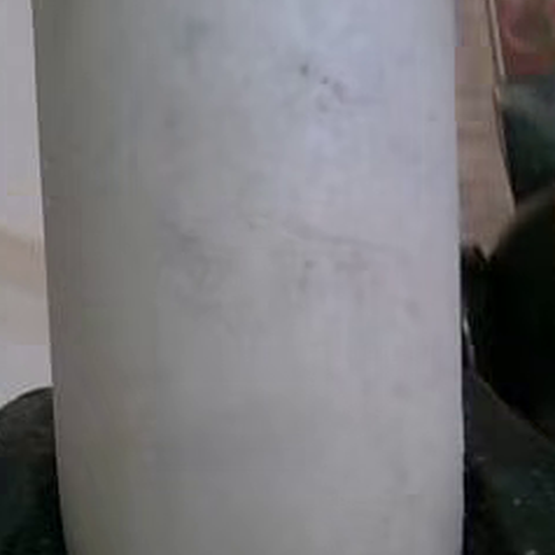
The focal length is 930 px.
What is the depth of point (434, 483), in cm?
6.2
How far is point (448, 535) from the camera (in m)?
0.063
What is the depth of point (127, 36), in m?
0.060
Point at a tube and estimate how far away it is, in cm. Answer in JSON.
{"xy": [241, 285], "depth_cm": 5.8}
